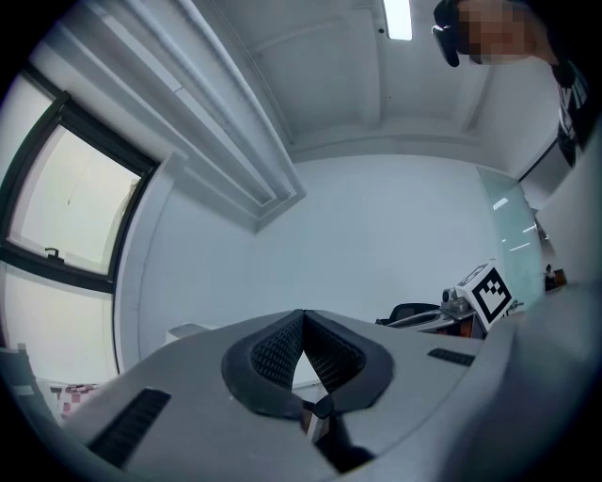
Query: distance from camera to point (x=299, y=204), in feet?
Result: Around 5 feet.
Query: Which of point (x=259, y=212) and point (x=366, y=258) is at the greater distance from the camera?
Result: That's point (x=259, y=212).
Query: Please estimate how far point (x=299, y=204) lies from point (x=245, y=216). (in feet)
Result: My estimate is 2 feet.
Query: Report the depth value at point (x=430, y=235). (in feet)
Result: 3 feet.
